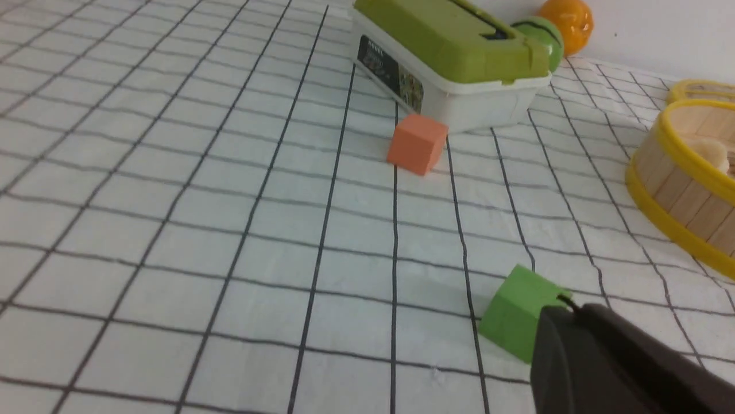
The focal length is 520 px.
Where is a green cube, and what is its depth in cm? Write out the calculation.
Position in the image: (517, 310)
Opposite edges: (501, 346), (543, 278)
Apparent span = √((543 − 501)² + (346 − 278)²) = 80 px
Actual span ≈ 4.6 cm
Depth = focal length × actual span / apparent span = 520 × 4.6 / 80 = 29.9 cm
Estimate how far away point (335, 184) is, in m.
0.394
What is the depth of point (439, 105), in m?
0.467
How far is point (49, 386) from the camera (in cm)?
22.8
